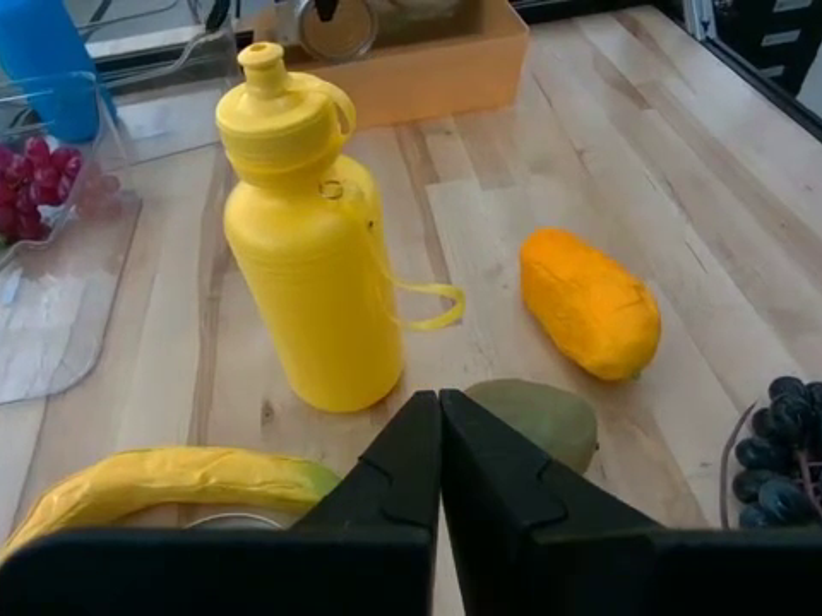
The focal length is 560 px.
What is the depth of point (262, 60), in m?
0.20
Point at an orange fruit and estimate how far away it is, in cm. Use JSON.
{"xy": [588, 307], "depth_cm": 30.1}
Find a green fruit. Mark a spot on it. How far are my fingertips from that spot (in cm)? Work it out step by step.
Where the fingertips would meet: pixel (440, 410), depth ~ 11.0 cm
Green fruit: pixel (538, 420), depth ~ 26.0 cm
Forward = object depth - fingertip depth = 26.0 - 11.0 = 15.0 cm
Right of the fingertips ~ 6.0 cm
Down from the fingertips ~ 3.1 cm
Straight-line distance = sqrt(forward**2 + right**2 + down**2) = sqrt(15.0**2 + 6.0**2 + 3.1**2) = 16.5 cm
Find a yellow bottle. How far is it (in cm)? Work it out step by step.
Position in the image: (307, 257)
Opposite edges: (227, 239), (381, 213)
Size in pixels = sqrt((381 - 227)**2 + (239 - 213)**2) = 156 px
Real size ~ 6.8 cm
Depth = focal length * real size / size in pixels = 560 * 6.8 / 156 = 24.4 cm
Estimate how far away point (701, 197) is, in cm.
41.5
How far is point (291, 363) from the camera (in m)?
0.30
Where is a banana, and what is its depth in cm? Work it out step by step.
Position in the image: (161, 479)
Opposite edges: (23, 520), (315, 462)
Size in pixels = sqrt((315 - 23)**2 + (520 - 462)**2) = 298 px
Real size ~ 14.6 cm
Depth = focal length * real size / size in pixels = 560 * 14.6 / 298 = 27.4 cm
